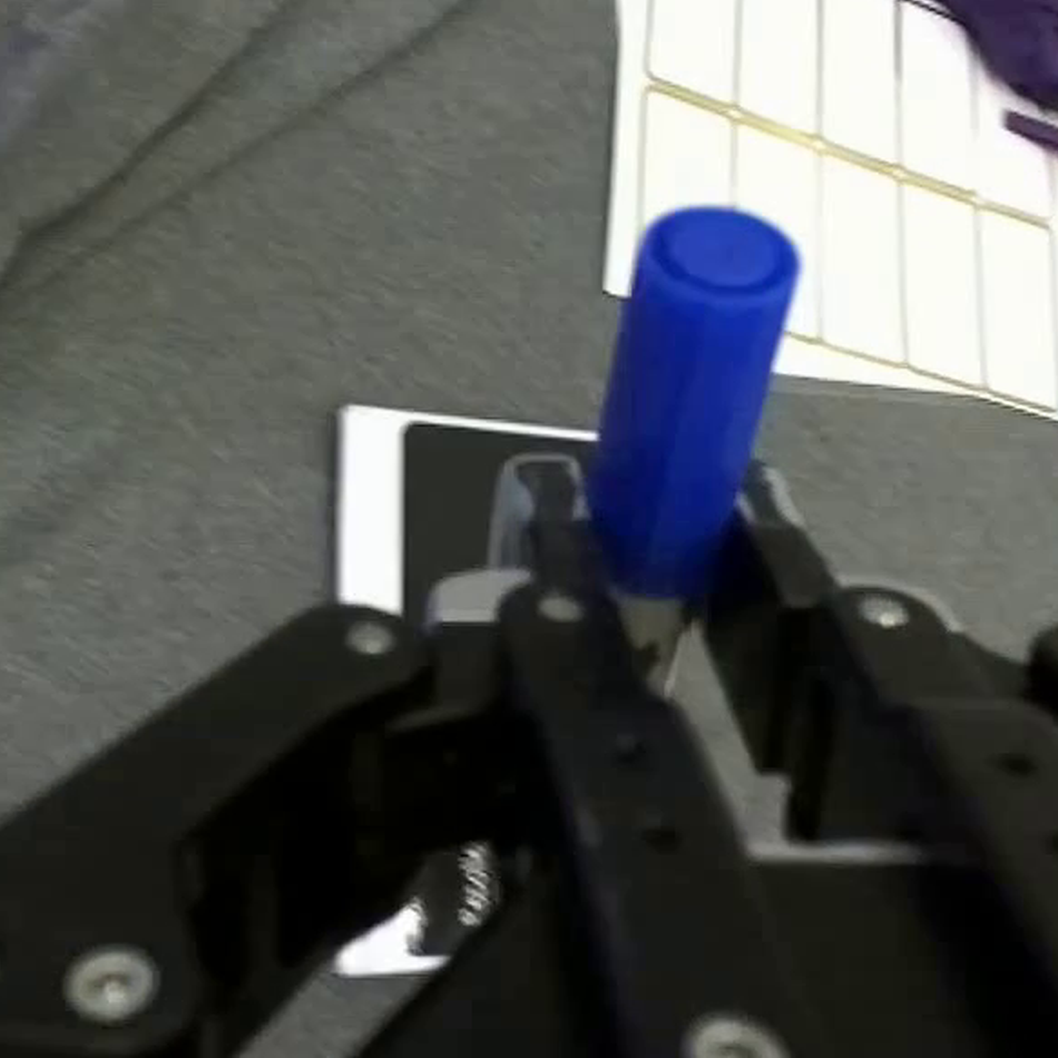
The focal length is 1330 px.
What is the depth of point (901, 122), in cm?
66.5
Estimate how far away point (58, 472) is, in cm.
44.8
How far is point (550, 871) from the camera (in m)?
0.094
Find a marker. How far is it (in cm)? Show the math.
Pixel: (695, 389)
Opposite edges: (609, 382), (759, 422)
Apparent size = sqrt((759 - 609)**2 + (422 - 382)**2) = 155 px
True size ~ 1.7 cm
Distance from the camera = focal length * true size / apparent size = 1330 * 1.7 / 155 = 14.6 cm
